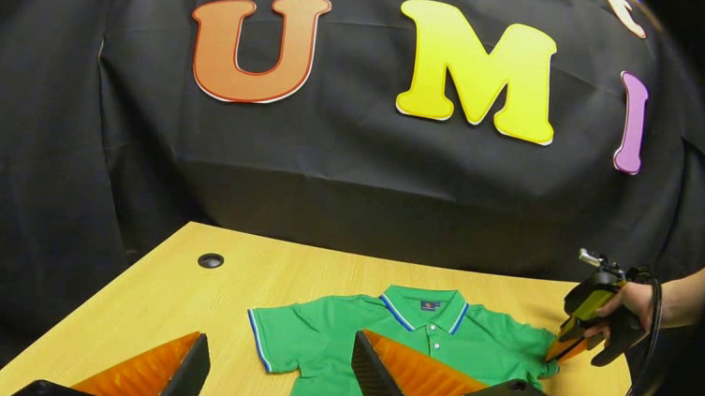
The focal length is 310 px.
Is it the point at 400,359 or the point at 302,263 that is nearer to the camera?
the point at 400,359

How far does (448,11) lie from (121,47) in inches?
27.73

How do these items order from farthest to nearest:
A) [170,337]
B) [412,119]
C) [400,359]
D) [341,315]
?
[412,119], [341,315], [170,337], [400,359]

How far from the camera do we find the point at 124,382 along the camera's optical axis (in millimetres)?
64

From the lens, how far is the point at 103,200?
1.738ft

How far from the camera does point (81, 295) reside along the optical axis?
0.48 metres

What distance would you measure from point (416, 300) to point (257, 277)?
292 mm

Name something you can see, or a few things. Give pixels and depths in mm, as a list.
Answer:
- wooden table [140, 315]: 337 mm

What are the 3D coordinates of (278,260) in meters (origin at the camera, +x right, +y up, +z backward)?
(-0.145, -0.143, -0.571)

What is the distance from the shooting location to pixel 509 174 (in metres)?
0.56

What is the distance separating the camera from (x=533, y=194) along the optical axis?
1.834ft

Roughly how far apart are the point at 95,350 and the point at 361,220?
0.55 meters

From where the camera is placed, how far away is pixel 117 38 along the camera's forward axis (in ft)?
1.41

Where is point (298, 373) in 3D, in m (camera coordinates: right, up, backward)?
(-0.057, -0.249, -0.312)

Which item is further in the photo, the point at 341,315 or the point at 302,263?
the point at 302,263

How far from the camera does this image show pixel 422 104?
0.53 metres

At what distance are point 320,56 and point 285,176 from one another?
0.927 ft

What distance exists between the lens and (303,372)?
0.31 metres
